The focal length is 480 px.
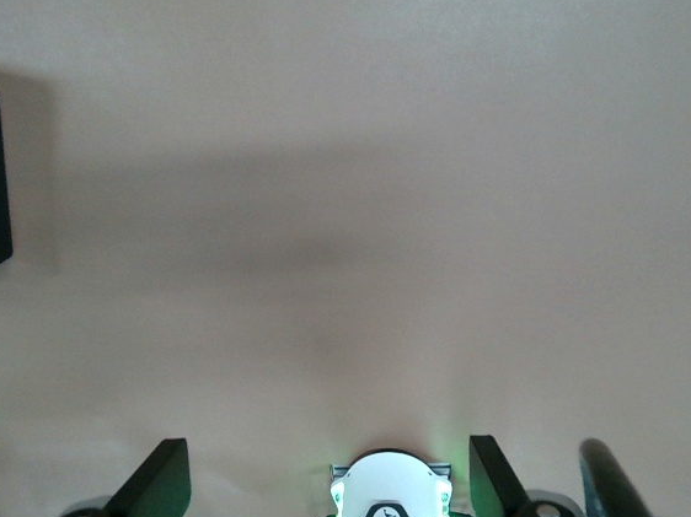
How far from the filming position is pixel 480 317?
619 mm

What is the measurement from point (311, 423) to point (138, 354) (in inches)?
10.80

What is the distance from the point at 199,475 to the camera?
2.558 feet

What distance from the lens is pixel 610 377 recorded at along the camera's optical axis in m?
0.633

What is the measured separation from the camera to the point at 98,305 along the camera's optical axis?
673 millimetres

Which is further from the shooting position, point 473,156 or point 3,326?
point 3,326

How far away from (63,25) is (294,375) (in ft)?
1.673

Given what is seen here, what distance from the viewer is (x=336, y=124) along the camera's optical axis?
1.797ft

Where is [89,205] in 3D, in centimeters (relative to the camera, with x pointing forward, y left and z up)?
(61.7, 32.7, 6.7)

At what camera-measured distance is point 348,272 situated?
614 millimetres

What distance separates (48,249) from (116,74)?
26.0 centimetres

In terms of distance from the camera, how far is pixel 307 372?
680 mm

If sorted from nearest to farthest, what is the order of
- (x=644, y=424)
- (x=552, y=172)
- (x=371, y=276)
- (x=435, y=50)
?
(x=435, y=50) < (x=552, y=172) < (x=371, y=276) < (x=644, y=424)

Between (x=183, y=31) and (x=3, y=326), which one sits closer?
(x=183, y=31)

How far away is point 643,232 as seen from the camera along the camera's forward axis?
1.823 ft

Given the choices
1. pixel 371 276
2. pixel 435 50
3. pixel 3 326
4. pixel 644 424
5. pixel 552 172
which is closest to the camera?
pixel 435 50

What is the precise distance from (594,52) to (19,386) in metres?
0.909

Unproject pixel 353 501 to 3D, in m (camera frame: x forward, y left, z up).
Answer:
(0.676, -0.012, -0.352)

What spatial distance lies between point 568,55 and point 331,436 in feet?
1.951

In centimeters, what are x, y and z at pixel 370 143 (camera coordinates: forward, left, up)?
(55.1, -2.9, 13.3)

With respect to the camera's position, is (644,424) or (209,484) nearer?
(644,424)

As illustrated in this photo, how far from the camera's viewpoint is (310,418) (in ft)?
2.334

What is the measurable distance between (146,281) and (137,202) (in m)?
0.111
